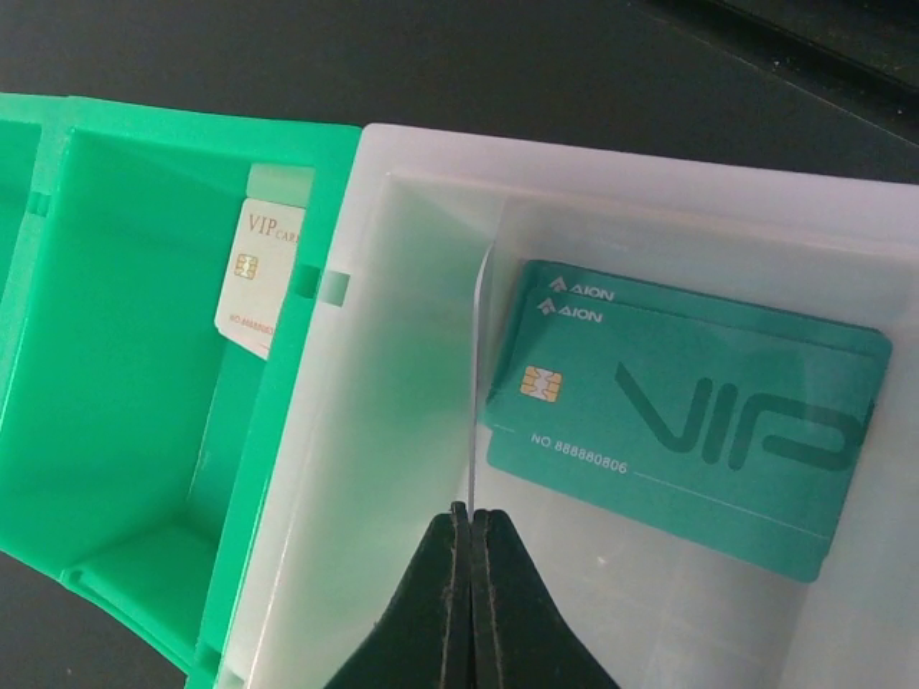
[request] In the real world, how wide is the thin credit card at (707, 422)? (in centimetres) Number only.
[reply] 6
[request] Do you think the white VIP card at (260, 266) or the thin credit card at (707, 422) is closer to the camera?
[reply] thin credit card
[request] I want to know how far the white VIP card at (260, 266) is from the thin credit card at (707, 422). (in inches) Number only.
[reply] 7
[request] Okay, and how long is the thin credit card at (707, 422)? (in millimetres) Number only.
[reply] 88
